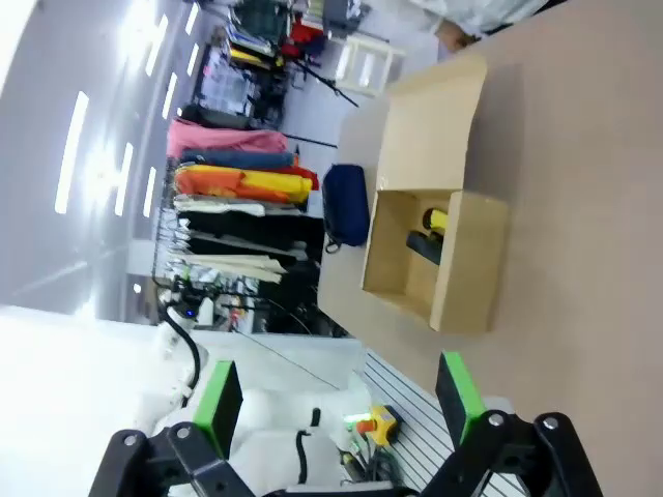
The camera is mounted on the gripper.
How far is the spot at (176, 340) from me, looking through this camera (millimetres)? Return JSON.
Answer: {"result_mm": 1058}
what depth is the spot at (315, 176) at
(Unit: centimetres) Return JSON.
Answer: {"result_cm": 209.8}
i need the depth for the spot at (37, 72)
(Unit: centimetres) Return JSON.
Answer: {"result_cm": 171.5}
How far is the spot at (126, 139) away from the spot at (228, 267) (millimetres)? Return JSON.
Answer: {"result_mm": 3552}
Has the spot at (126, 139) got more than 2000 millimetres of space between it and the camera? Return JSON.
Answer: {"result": true}
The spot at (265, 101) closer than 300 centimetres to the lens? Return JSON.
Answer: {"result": false}
